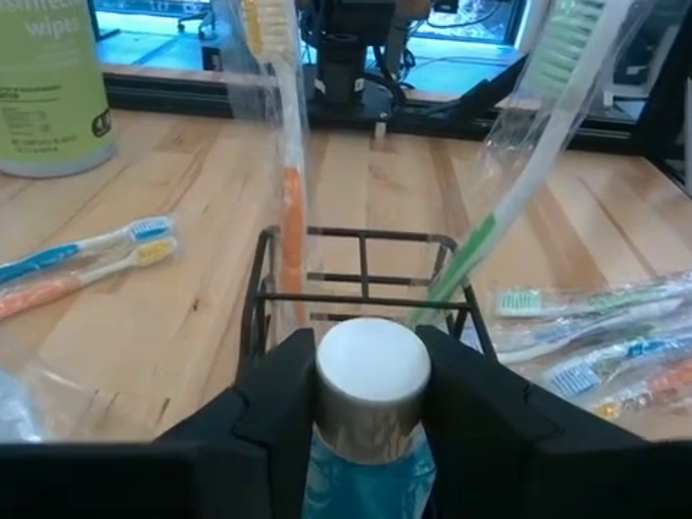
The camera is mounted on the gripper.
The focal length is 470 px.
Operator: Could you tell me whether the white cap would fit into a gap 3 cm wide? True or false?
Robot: true
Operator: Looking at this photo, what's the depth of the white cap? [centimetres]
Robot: about 9.1 cm
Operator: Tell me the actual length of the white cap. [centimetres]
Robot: about 2.8 cm
